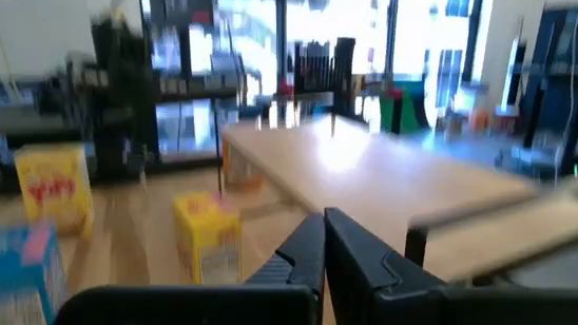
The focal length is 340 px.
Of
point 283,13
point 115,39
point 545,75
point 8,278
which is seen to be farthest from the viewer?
point 283,13

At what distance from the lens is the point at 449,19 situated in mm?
4619

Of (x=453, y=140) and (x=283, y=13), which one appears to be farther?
(x=453, y=140)

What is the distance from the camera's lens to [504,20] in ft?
13.903

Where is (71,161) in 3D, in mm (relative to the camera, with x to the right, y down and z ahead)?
(-299, -1, 468)

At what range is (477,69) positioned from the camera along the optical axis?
469.8 centimetres

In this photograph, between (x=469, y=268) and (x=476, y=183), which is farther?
(x=476, y=183)

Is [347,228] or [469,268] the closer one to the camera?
[347,228]

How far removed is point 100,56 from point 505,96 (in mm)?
4957

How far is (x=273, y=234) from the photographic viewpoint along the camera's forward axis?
0.503 m

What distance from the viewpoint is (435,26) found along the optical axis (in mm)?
4604

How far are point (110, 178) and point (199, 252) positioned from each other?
497mm

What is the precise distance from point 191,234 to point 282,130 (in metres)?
0.258

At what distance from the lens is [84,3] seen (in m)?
2.700

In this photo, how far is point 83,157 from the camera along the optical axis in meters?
0.486

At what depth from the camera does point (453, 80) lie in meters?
4.793

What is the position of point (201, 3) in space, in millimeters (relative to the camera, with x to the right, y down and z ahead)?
(-323, -592, 1268)

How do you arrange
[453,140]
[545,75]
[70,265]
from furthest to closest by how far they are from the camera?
[453,140] → [545,75] → [70,265]

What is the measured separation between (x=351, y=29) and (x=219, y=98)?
11.484ft

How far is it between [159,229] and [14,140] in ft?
2.180

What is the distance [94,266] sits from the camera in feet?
1.387

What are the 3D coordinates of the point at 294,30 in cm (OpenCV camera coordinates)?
(7.1, -153.7, 395.2)

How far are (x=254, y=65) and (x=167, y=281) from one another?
3660 mm
